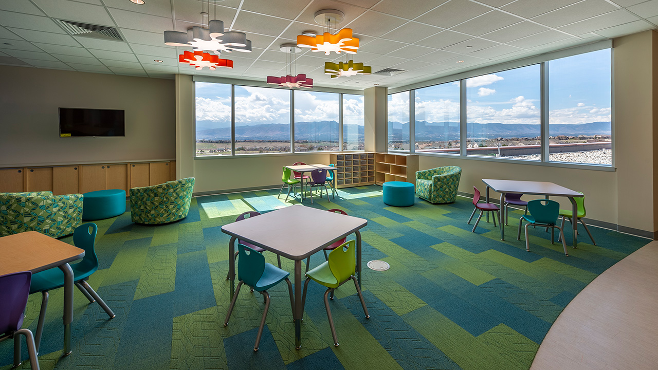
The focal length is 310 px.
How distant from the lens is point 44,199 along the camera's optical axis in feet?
15.4

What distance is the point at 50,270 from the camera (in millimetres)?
2754

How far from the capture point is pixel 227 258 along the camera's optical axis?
418 centimetres

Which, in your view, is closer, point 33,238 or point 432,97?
point 33,238

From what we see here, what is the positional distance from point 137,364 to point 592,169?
7168 millimetres

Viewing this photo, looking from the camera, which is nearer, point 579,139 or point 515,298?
point 515,298

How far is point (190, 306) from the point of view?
3.02 meters

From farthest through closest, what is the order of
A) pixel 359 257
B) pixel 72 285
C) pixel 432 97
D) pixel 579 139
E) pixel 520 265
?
pixel 432 97
pixel 579 139
pixel 520 265
pixel 359 257
pixel 72 285

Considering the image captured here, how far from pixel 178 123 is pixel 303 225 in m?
6.57

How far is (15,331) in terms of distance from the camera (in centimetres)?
189

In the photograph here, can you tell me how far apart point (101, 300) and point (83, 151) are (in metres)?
6.77

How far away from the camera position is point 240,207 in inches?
281

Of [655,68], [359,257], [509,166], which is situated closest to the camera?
[359,257]

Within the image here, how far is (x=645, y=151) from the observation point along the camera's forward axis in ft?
15.9

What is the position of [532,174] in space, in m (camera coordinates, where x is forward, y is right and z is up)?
(6.52, 4.32, 0.22)

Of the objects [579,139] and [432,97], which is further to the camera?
[432,97]

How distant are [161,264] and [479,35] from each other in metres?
5.94

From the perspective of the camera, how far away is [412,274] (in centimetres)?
367

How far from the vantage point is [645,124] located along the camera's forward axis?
4824mm

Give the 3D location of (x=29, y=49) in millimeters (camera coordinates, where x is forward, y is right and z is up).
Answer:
(5691, -5561, 2521)

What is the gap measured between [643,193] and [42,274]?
25.8 feet

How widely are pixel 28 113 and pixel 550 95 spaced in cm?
1161

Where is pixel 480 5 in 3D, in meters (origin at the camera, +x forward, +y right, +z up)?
(3.94, 1.95, 2.30)
